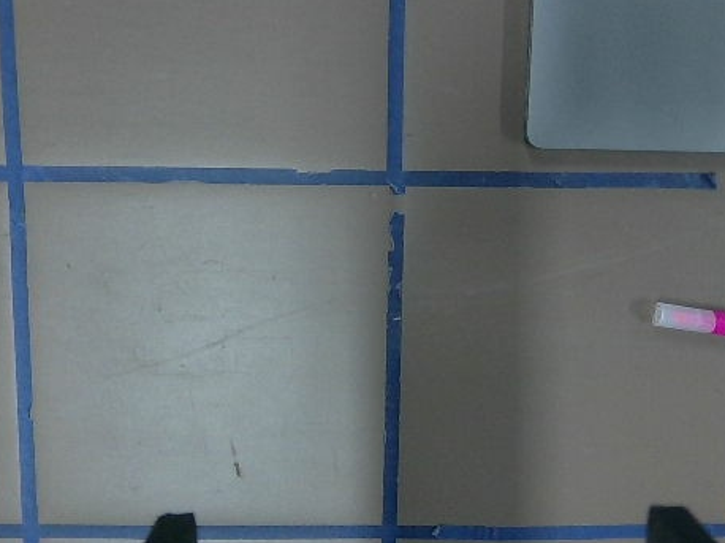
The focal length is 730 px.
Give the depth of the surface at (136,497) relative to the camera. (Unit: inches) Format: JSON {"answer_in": 19.6}
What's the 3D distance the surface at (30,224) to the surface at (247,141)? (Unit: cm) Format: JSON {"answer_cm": 14.9}
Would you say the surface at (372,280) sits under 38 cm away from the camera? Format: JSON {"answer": false}
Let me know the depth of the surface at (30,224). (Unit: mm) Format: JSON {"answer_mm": 468}
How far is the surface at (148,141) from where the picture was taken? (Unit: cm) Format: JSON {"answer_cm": 46.1}
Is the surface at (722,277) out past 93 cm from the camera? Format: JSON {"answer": false}
